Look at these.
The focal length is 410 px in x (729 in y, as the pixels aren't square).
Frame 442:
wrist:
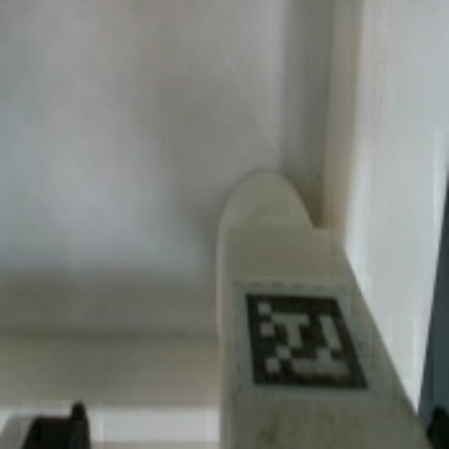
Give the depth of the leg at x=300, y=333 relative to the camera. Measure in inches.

3.1

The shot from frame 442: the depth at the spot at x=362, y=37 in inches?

4.0

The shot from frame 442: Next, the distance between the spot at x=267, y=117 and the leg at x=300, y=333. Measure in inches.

2.3

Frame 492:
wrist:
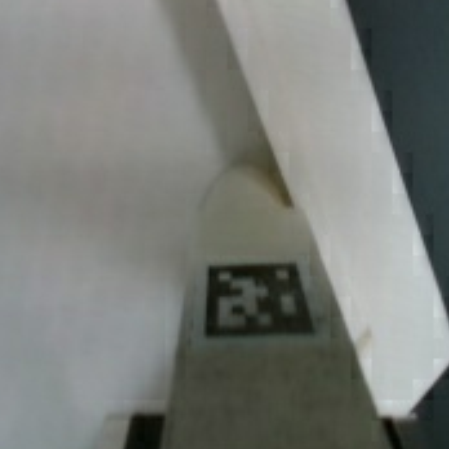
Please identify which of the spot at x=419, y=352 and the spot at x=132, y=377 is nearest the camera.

spot at x=419, y=352

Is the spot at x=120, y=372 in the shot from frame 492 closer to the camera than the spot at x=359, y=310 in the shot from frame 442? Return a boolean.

false

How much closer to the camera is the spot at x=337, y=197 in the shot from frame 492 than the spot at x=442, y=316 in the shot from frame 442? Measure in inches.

1.5

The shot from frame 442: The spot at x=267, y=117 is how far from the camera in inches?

5.1

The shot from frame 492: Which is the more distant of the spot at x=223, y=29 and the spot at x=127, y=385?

spot at x=127, y=385

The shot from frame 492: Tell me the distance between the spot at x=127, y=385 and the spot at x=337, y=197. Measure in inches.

3.3

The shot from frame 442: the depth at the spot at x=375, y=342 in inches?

3.0

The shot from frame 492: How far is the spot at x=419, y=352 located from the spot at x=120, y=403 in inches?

4.0

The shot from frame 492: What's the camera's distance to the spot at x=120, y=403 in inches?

5.9

